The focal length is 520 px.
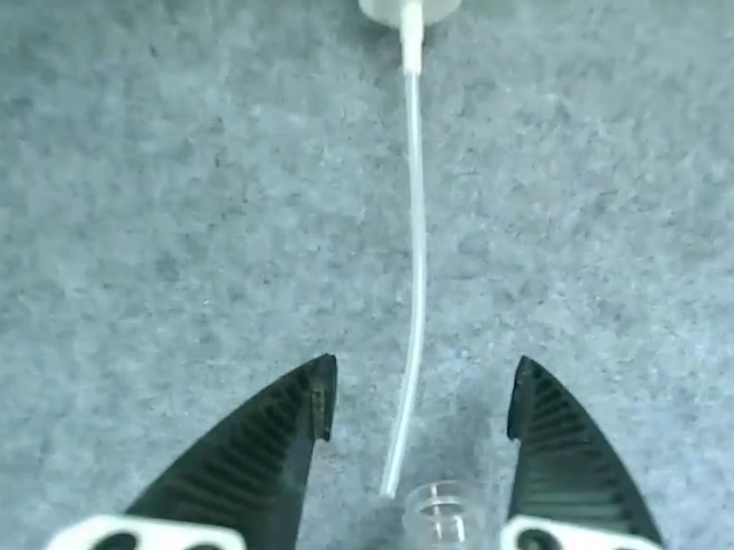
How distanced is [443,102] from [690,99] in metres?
0.07

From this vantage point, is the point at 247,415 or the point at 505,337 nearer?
the point at 247,415

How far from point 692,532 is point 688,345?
5.1 centimetres

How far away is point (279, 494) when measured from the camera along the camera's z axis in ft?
0.28

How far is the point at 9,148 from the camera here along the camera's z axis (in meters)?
0.12

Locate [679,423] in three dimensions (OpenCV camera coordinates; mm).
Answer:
(79, 39, 138)

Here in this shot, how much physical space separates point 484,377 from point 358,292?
0.129ft

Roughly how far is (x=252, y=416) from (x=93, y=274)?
0.191 ft

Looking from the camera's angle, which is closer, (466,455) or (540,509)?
(540,509)

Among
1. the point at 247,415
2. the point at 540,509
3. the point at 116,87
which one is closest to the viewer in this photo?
the point at 540,509

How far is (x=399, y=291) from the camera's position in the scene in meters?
0.13

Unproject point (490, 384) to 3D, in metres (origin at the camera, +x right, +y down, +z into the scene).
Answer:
(0.028, 0.028, 0.134)

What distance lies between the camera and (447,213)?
132 mm

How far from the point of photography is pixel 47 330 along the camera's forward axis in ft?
0.41

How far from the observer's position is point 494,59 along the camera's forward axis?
5.17 inches

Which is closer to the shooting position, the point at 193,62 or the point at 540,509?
the point at 540,509

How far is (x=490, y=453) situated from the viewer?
0.13 metres

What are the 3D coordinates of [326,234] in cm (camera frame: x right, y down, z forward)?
(-1.4, -1.0, 13.0)

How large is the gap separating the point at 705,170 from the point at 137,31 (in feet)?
0.48

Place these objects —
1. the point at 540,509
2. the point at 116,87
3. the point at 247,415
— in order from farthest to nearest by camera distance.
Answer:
the point at 116,87
the point at 247,415
the point at 540,509

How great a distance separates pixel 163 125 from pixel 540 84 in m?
0.10

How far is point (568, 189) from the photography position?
13.4cm

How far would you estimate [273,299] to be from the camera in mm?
129
